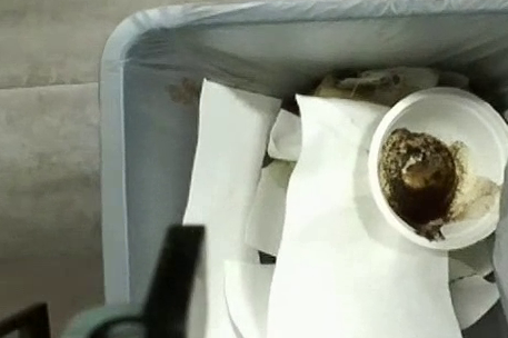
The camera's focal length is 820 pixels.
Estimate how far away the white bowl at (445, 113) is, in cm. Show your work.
Real span ≈ 15.3 cm
Opposite edges: (421, 244), (453, 87)
Span in pixels = √((453 - 421)² + (244 - 87)²) = 160 px
Distance = focal length · real span / span in pixels = 820 · 15.3 / 160 = 78.4 cm
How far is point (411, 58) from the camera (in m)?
0.745
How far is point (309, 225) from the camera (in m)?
0.765
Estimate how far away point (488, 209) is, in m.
0.778
